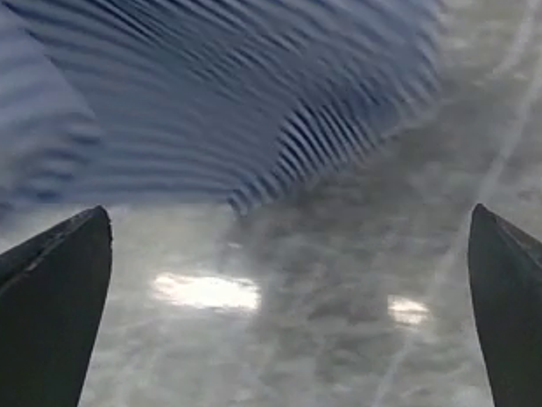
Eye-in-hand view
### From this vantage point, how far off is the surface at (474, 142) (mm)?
455 millimeters

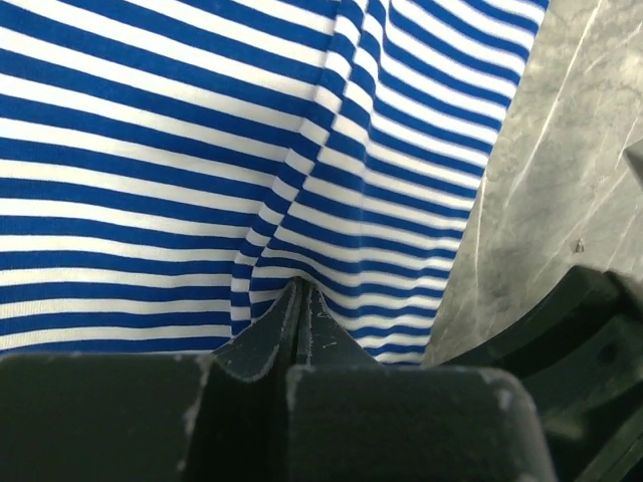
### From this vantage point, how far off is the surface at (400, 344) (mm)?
184 millimeters

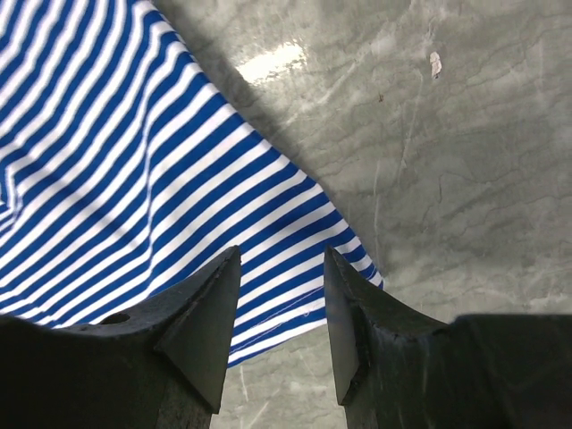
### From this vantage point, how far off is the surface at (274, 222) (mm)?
160 millimeters

